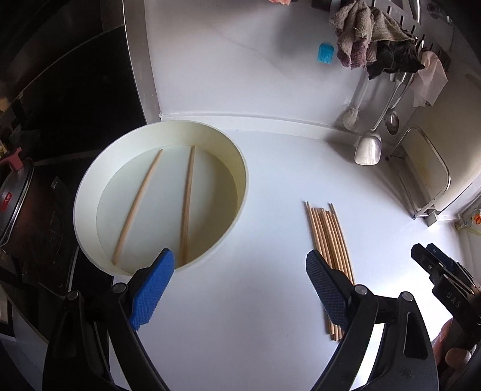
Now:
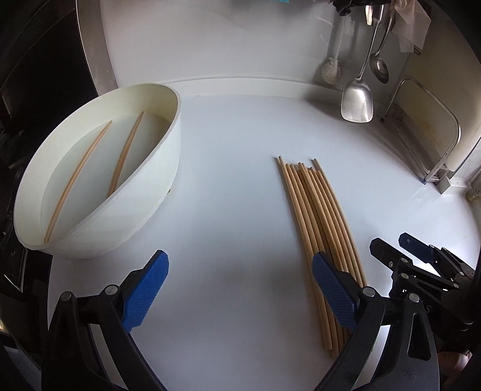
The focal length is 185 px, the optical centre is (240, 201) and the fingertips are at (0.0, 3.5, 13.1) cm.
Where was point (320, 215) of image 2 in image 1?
[332, 249]
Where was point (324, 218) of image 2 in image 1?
[334, 252]
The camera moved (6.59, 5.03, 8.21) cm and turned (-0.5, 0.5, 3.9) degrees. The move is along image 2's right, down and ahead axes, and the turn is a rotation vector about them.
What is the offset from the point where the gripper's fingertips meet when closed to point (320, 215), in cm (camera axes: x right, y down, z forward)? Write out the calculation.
Same point in image 1: (332, 249)
Lens distortion: too large to triangulate
Depth by eye: about 18.9 cm
Right of the camera: about 8.8 cm
Down from the camera: about 1.6 cm
Offset = (right, down, depth) - fingertips = (8.8, 1.6, 18.9) - (0.0, 3.5, 13.1) = (8.8, -1.9, 5.8) cm
Between the fingers? no
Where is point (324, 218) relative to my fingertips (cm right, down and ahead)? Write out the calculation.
Same point in image 1: (334, 252)
Lens distortion: too large to triangulate
Depth by eye: about 18.5 cm
Right of the camera: about 9.1 cm
Down from the camera: about 1.9 cm
Offset = (right, down, depth) - fingertips = (9.1, 1.9, 18.5) - (0.0, 3.5, 13.1) = (9.1, -1.6, 5.4) cm
Between the fingers? no
